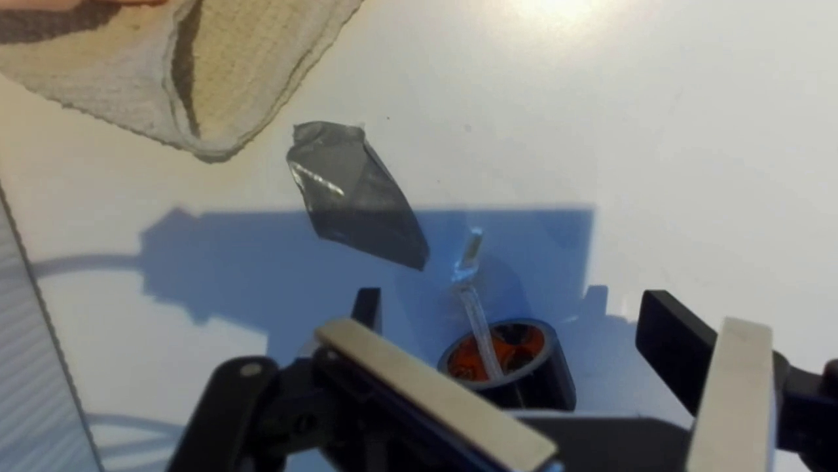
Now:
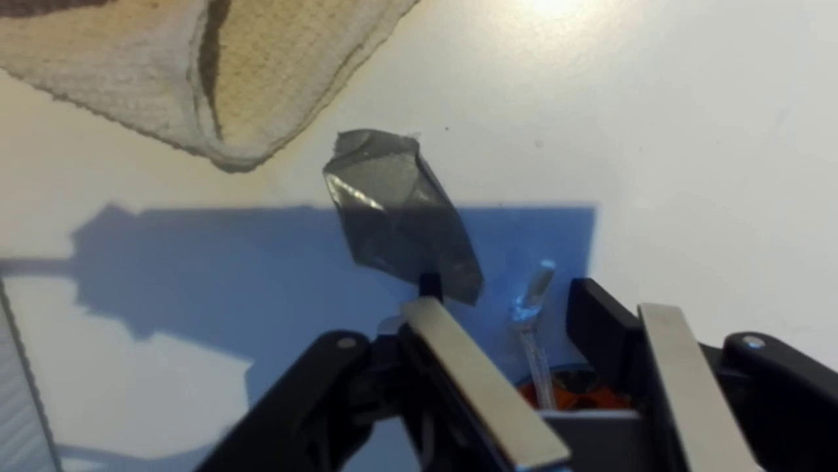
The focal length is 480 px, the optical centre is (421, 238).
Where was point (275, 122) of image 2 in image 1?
[242, 119]
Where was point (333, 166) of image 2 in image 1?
[294, 154]
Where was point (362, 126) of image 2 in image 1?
[314, 118]
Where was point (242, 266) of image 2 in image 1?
[224, 242]
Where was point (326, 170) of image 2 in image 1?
[288, 158]
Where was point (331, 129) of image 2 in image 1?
[290, 122]
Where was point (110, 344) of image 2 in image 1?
[119, 312]
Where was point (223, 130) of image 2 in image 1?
[200, 127]
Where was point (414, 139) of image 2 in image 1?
[359, 128]
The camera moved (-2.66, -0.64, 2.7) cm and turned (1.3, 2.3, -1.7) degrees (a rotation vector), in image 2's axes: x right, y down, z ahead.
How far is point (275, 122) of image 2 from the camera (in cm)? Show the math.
Match in image 1: (242, 119)
Lens distortion: small
Corrected for the turn = (242, 119) rotated by (-1.3, -2.3, 1.7) degrees = (224, 123)
Parallax in x = 224 - 275 = -51 px
Pixels from centre = 224 - 421 = -197 px
Depth = (focal length * move right - pixels from centre * move ahead) / parallax = (480 * (-2.66) - (-197) * 2.7) / (-51) = (-1276.8 - (-531.9)) / (-51) = -744.9 / (-51) = 14.6 cm
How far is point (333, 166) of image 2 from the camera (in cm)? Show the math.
Match in image 1: (294, 154)
Lens distortion: small
Corrected for the turn = (294, 154) rotated by (-1.3, -2.3, 1.7) degrees = (276, 160)
Parallax in x = 276 - 333 = -57 px
Pixels from centre = 276 - 421 = -145 px
Depth = (focal length * move right - pixels from centre * move ahead) / parallax = (480 * (-2.66) - (-145) * 2.7) / (-57) = (-1276.8 - (-391.5)) / (-57) = -885.3 / (-57) = 15.5 cm
